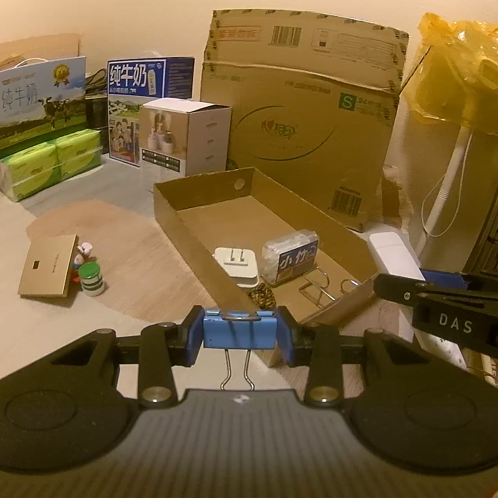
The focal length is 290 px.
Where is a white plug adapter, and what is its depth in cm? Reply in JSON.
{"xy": [236, 263], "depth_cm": 36.6}
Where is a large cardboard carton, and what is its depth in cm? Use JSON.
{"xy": [302, 126], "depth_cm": 48.6}
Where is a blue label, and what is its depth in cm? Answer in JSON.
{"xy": [293, 259], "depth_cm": 37.7}
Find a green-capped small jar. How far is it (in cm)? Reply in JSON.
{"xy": [90, 279], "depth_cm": 31.6}
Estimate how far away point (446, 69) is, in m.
0.528
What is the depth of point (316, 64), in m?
0.417
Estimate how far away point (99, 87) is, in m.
1.196
